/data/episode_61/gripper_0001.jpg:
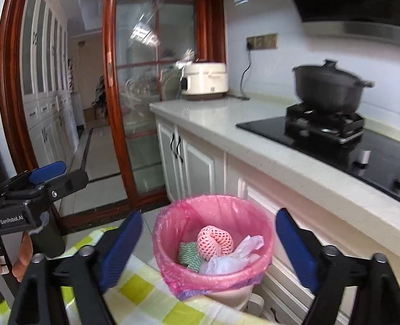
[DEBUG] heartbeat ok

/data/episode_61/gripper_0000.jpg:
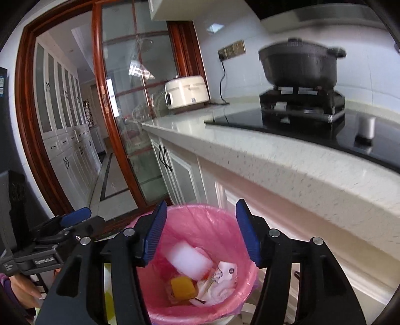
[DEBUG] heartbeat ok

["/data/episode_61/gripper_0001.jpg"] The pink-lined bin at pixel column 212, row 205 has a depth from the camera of 47 cm.
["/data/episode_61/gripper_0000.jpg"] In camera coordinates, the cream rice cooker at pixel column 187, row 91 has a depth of 88 cm.
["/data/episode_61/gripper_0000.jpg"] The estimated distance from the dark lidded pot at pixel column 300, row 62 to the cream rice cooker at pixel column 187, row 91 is 75 cm.
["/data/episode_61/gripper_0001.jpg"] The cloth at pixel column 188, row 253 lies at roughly 44 cm from the camera.
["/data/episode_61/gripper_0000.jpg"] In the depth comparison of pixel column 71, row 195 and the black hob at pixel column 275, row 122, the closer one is the black hob at pixel column 275, row 122.
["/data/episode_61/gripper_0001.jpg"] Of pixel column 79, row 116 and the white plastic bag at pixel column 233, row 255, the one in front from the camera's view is the white plastic bag at pixel column 233, row 255.
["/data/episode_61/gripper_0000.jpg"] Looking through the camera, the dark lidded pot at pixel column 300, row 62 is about 23 cm away.
